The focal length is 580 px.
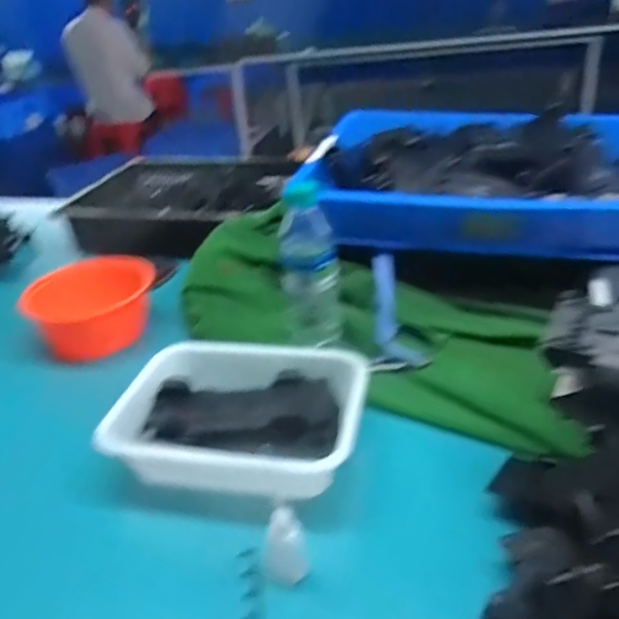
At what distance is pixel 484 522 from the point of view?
0.48m

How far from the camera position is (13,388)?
0.74 metres

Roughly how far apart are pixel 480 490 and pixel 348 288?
34.5 centimetres

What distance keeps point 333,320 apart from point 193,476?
0.874 feet

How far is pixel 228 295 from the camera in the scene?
79.9 centimetres

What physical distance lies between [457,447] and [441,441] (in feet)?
0.06

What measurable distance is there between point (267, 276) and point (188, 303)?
0.12 m

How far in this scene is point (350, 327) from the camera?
744 mm

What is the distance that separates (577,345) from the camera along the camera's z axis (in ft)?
1.54

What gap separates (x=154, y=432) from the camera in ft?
1.97

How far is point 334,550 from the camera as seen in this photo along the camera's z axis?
1.601 ft

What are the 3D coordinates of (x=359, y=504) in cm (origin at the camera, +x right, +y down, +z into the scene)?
(4.5, 17.6, 52.2)

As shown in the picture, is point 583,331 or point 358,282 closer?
point 583,331

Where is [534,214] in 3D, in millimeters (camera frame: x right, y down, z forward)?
(267, -113, 690)

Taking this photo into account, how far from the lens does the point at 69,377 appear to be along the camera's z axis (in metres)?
0.76

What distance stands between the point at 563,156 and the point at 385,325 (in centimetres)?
33.2

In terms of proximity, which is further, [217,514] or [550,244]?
[550,244]

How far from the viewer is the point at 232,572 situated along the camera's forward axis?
0.48 m

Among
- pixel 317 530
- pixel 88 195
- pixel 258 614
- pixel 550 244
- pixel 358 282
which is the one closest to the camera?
pixel 258 614

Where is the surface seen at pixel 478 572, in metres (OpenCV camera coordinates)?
(0.129, 0.201, 0.443)

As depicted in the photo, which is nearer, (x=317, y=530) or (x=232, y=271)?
(x=317, y=530)

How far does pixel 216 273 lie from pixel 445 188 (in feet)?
1.08

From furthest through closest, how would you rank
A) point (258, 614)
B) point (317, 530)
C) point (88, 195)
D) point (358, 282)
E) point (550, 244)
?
point (88, 195), point (358, 282), point (550, 244), point (317, 530), point (258, 614)
